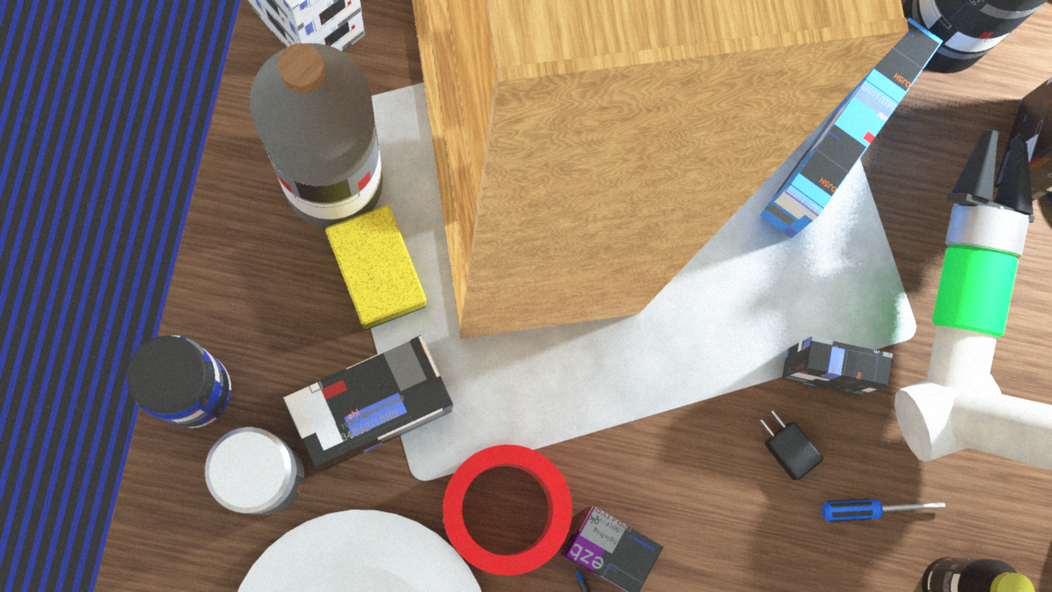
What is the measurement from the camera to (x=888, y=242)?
1.251m

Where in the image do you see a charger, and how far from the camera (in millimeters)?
(792, 449), 1193 millimeters

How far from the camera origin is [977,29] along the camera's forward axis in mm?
1175

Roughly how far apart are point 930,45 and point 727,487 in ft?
1.388

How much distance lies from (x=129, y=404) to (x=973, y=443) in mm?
1391

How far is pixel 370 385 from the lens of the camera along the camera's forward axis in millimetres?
1121

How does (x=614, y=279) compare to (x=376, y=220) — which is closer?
(x=614, y=279)

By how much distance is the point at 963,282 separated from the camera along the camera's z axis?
1128 millimetres

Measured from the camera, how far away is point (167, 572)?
1160mm

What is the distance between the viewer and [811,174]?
1.162 meters

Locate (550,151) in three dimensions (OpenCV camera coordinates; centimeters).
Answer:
(1.1, -6.6, 62.9)

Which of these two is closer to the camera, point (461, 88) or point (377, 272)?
point (461, 88)

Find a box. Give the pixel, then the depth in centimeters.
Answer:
(611,550), 113.4 centimeters

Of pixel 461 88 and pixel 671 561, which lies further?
pixel 671 561

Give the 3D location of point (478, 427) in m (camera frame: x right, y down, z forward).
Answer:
(-0.041, 0.114, 1.197)

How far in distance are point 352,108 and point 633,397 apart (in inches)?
15.31

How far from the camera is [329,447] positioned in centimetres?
111.0

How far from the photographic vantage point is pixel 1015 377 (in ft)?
4.062

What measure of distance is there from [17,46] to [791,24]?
1912 mm
